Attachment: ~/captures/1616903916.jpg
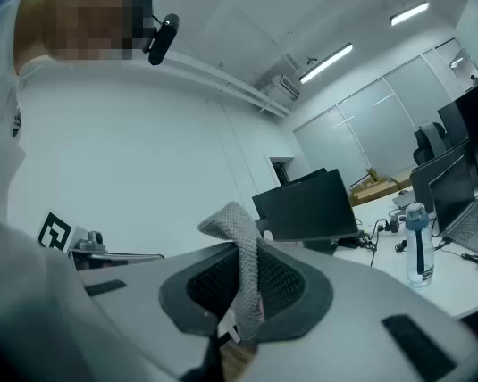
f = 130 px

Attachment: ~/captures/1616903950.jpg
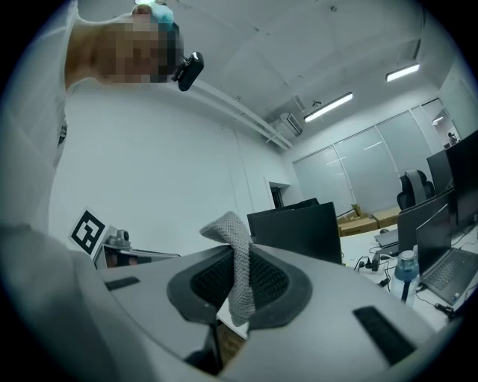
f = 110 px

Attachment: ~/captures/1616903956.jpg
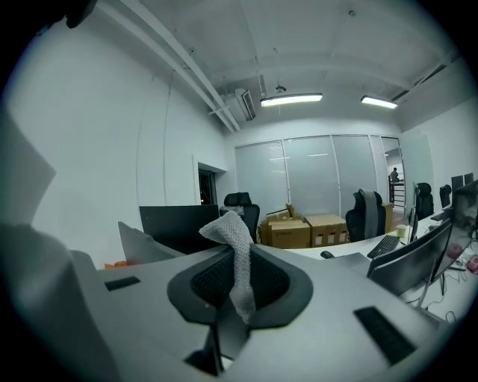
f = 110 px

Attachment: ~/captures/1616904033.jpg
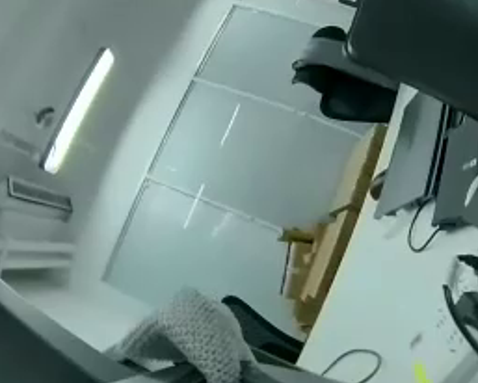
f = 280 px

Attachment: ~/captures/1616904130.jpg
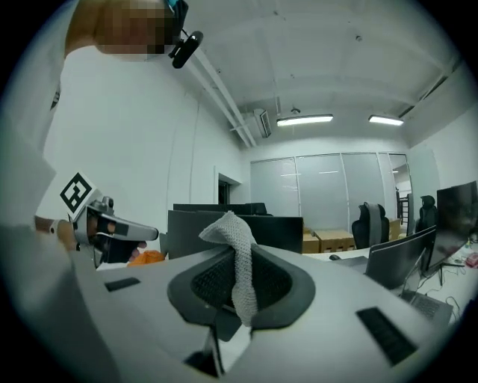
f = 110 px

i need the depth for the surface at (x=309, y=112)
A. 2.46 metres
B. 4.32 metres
A
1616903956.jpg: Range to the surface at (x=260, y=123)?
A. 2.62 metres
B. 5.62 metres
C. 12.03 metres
A
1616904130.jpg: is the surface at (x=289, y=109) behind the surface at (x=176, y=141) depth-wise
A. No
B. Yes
B
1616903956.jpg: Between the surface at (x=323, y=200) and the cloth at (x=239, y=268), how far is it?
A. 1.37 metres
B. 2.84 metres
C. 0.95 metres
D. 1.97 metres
B
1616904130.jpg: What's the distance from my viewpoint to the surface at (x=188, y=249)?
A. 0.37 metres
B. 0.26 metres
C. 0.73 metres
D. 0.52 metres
A
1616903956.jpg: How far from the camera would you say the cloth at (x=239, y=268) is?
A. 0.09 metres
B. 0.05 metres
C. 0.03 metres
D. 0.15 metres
A
